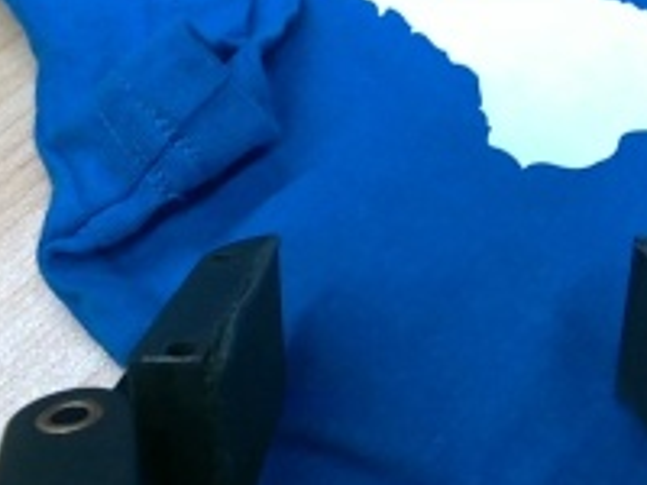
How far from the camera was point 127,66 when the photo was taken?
0.415 feet

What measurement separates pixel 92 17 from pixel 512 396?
101 mm

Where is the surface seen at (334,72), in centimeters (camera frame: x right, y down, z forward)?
(0.2, -3.1, 13.0)

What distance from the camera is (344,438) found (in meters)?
0.104

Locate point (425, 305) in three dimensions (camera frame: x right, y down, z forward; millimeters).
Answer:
(16, 10, 111)

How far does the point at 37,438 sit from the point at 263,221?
60 millimetres

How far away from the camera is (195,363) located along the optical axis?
0.069 meters

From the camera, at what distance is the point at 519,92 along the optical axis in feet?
0.406

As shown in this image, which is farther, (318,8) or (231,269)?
(318,8)

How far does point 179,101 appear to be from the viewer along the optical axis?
0.403 feet

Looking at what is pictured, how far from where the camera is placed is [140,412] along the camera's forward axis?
70mm

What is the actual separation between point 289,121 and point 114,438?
7.4 centimetres

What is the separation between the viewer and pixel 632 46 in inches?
4.91

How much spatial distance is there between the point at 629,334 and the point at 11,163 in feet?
0.354

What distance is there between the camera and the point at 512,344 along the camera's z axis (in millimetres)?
107

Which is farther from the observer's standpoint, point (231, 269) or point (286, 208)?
point (286, 208)

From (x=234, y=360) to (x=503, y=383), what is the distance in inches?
1.91

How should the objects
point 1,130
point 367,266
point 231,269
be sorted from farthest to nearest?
point 1,130 → point 367,266 → point 231,269

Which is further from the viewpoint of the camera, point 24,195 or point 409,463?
point 24,195

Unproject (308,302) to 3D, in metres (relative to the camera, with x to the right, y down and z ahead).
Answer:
(-0.002, 0.010, 0.113)

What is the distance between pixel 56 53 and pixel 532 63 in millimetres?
86

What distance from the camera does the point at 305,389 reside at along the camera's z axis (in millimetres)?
107

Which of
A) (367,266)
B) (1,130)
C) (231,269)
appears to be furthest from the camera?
(1,130)
